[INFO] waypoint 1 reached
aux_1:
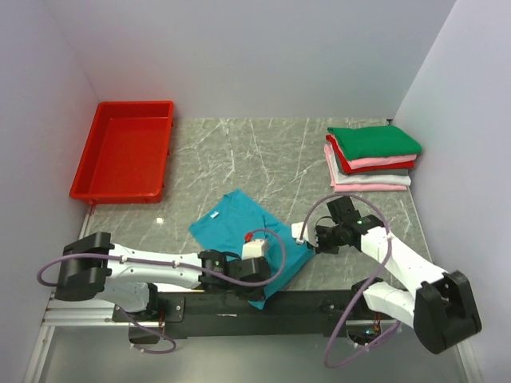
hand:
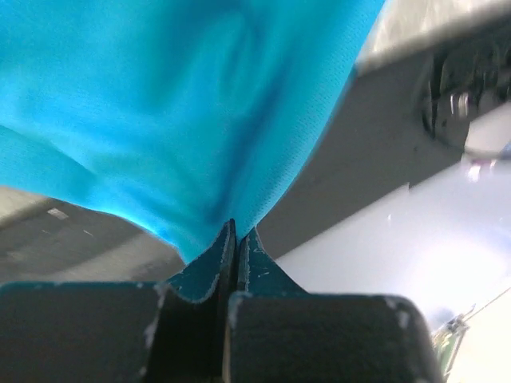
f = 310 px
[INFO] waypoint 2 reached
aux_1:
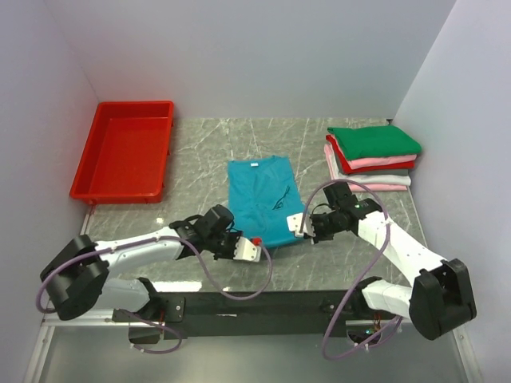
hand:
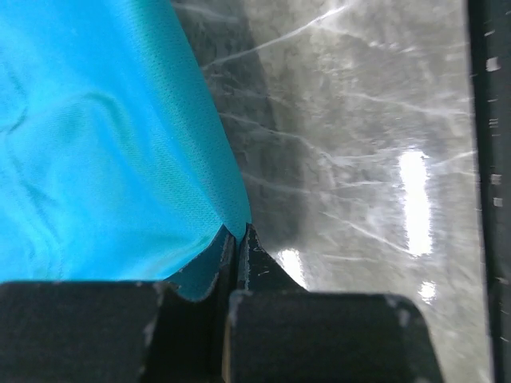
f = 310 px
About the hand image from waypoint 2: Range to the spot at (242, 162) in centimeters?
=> 17.7 cm
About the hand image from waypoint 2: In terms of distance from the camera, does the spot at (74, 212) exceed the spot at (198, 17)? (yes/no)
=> Yes
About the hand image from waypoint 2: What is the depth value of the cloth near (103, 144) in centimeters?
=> 18.6 cm
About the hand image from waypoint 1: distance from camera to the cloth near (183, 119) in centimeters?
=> 15.9 cm
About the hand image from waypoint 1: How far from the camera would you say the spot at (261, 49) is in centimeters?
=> 15.4 cm
